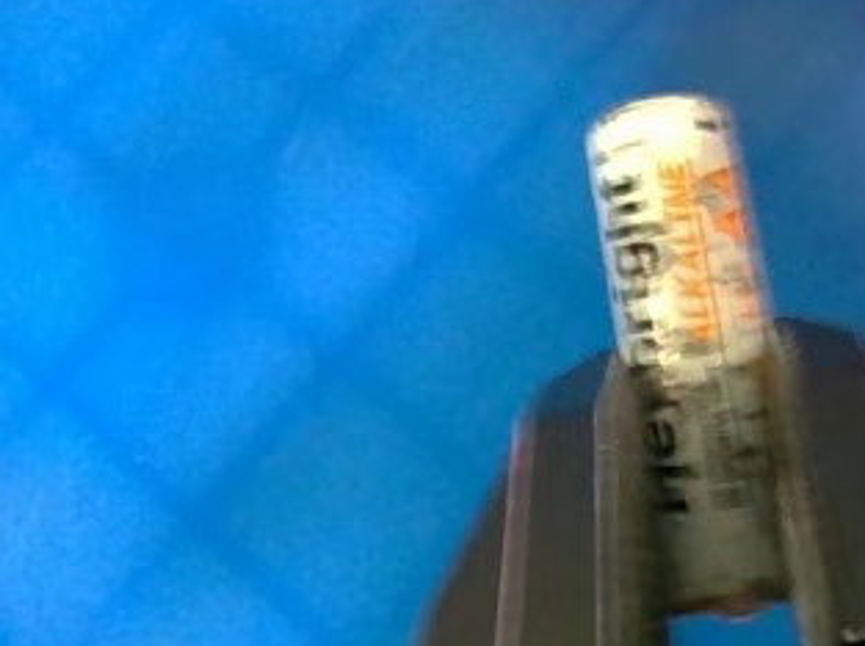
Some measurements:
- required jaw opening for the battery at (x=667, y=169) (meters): 0.013
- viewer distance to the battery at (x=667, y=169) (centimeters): 10.1
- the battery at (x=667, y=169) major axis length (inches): 1.9
